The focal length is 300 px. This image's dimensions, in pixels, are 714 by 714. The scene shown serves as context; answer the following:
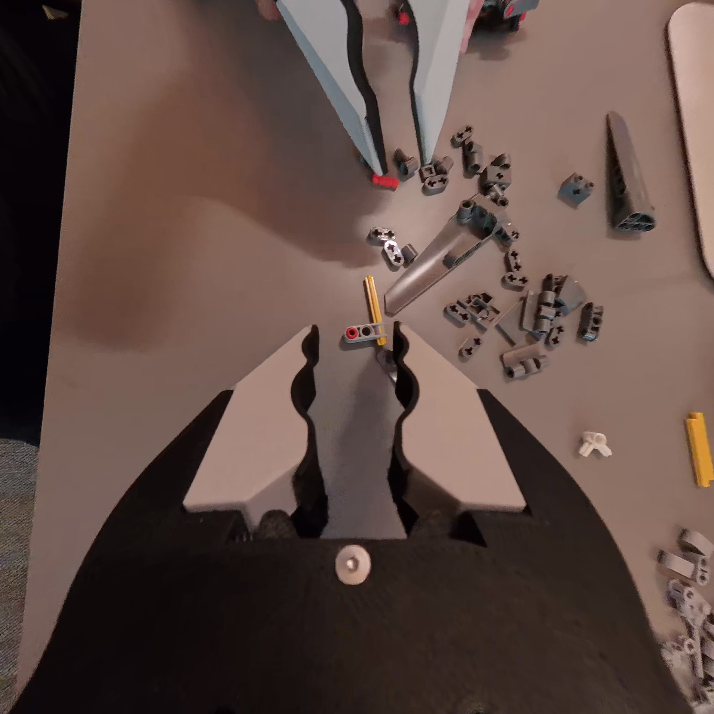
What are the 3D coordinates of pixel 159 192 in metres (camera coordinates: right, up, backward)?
(-0.106, 0.088, -0.161)

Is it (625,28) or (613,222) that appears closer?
(613,222)

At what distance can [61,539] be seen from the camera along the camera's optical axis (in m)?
0.14

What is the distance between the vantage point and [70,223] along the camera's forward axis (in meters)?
0.15

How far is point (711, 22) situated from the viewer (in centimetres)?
22.6

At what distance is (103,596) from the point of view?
49 mm

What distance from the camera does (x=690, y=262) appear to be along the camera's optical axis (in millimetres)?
202

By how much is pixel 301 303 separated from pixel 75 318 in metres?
0.11

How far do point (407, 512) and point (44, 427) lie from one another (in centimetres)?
18.0

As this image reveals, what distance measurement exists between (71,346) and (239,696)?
172mm

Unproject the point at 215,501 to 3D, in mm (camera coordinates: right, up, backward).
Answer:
(-29, -30, -62)

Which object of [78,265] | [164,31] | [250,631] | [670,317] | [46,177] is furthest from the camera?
[46,177]

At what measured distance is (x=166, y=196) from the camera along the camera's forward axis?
161mm

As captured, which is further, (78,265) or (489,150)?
(489,150)

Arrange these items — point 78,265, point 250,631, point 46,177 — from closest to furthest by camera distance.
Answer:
1. point 250,631
2. point 78,265
3. point 46,177

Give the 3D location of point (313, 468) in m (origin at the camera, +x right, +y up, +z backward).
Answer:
(-0.012, -0.030, -0.081)

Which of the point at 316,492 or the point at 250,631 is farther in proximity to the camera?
the point at 316,492

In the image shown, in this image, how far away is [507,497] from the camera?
0.06 metres

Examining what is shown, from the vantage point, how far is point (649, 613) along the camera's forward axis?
16.9 cm

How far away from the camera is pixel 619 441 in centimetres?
17.9

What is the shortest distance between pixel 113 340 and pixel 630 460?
11.50 inches

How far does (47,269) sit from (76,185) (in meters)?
0.12

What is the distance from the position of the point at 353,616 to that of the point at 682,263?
0.28m
